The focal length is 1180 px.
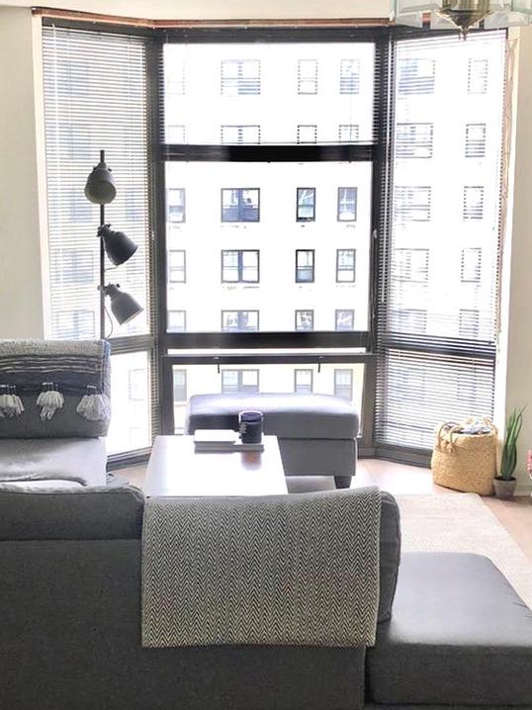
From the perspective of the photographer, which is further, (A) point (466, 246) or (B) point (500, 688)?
(A) point (466, 246)

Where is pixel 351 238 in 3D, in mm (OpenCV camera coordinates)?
(485, -660, 6825)

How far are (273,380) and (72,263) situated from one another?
1364 millimetres

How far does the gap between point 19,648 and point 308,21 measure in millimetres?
4552

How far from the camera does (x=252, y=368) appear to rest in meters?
6.92

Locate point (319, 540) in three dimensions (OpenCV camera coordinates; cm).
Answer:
(13, 46, 289)

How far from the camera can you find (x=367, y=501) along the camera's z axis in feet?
9.52

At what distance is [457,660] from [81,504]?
3.31 feet

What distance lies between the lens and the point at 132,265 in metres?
6.72

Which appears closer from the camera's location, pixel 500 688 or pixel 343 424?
pixel 500 688

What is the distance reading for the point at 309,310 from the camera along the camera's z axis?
687 cm

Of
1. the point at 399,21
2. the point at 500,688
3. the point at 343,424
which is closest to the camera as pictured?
the point at 399,21

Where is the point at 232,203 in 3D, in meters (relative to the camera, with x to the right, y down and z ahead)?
(-0.19, -0.86, 6.74)

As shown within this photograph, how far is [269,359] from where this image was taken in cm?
689

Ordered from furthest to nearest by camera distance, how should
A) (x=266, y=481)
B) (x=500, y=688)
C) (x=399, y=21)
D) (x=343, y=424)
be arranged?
(x=343, y=424)
(x=266, y=481)
(x=500, y=688)
(x=399, y=21)

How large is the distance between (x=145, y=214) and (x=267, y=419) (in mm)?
1502

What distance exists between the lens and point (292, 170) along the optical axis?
22.0 feet

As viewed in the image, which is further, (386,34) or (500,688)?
(386,34)

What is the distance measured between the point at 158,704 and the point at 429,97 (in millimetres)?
4430

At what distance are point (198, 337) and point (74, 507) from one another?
13.1 ft

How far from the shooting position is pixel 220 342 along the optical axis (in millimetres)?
6859

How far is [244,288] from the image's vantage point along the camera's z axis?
22.4ft

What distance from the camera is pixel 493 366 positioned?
6.53 m
